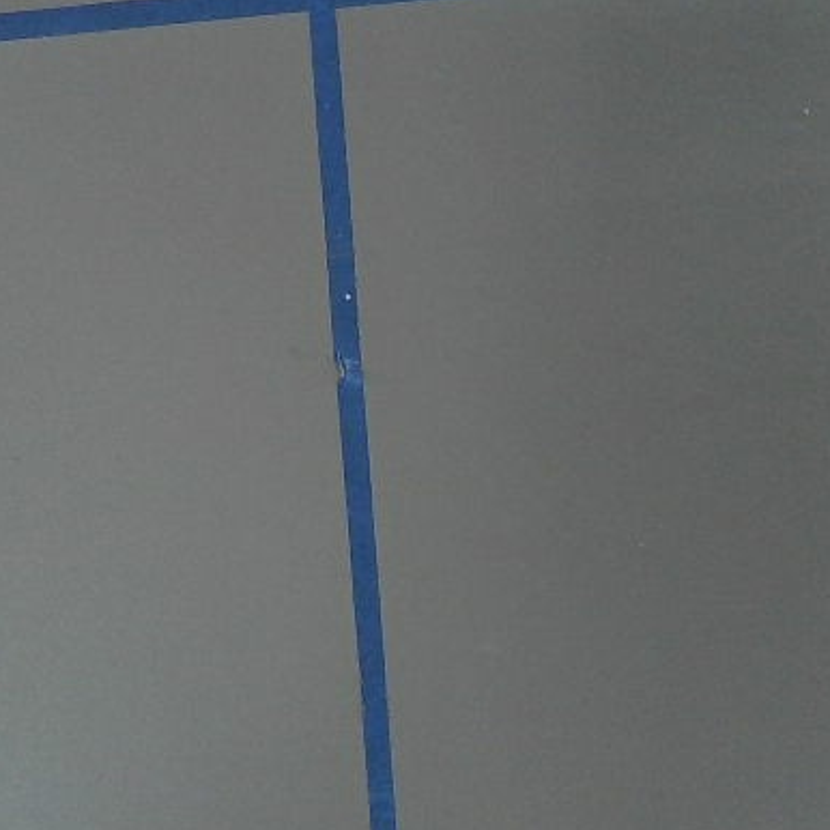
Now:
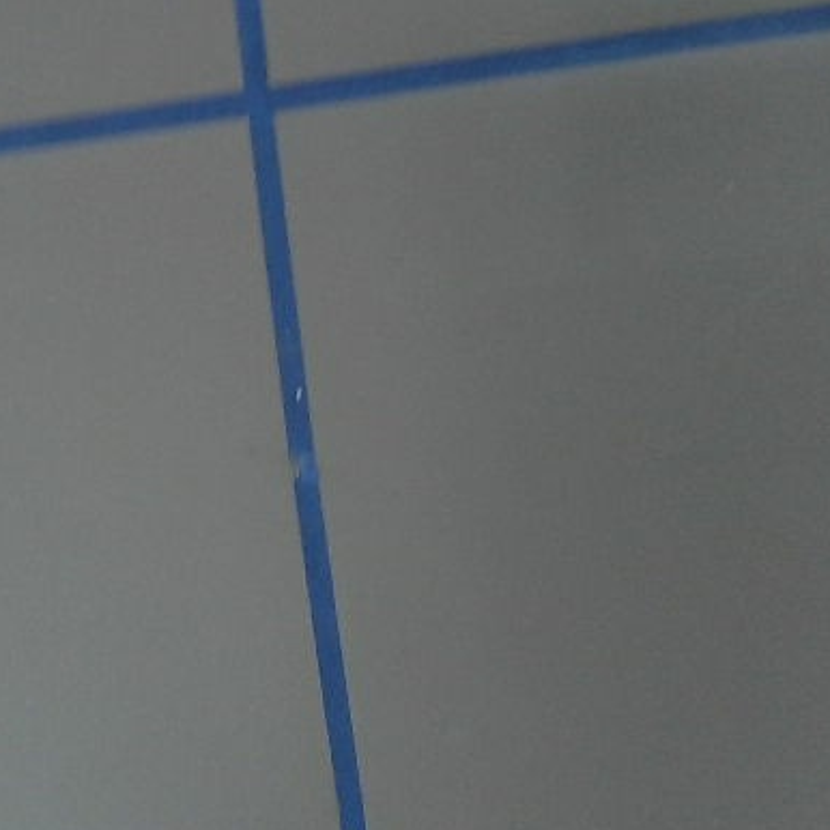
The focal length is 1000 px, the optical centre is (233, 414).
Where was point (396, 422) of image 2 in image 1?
[444, 332]
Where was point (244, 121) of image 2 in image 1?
[304, 13]
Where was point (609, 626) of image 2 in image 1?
[645, 549]
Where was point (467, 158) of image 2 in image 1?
[533, 62]
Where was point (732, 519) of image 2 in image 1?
[775, 446]
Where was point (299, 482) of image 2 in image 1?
[343, 386]
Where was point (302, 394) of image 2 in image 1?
[351, 297]
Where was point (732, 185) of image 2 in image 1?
[800, 106]
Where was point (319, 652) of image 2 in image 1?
[351, 561]
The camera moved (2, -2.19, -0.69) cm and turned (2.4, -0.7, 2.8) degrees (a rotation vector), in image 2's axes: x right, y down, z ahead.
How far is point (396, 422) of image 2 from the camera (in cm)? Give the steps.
Match in image 1: (444, 332)
Lens distortion: small
Corrected for the turn = (444, 332) rotated by (-2.4, 0.7, -2.8) degrees = (453, 363)
Disparity in y = 363 - 422 = -59 px
Pixels from centre = 363 - 414 = -51 px
Depth = (focal length · move down - pixels from centre · move ahead) / disparity = (1000 · (-2.19) - (-51) · (-0.69)) / (-59) = (-2190 - 35.19) / (-59) = -2225.19 / (-59) = 37.7 cm
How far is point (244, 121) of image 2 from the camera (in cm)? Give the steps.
Match in image 1: (304, 13)
Lens distortion: small
Corrected for the turn = (304, 13) rotated by (-2.4, 0.7, -2.8) degrees = (297, 57)
Disparity in y = 57 - 121 = -64 px
Pixels from centre = 57 - 414 = -357 px
Depth = (focal length · move down - pixels from centre · move ahead) / disparity = (1000 · (-2.19) - (-357) · (-0.69)) / (-64) = (-2190 - 246.33) / (-64) = -2436.33 / (-64) = 38.1 cm
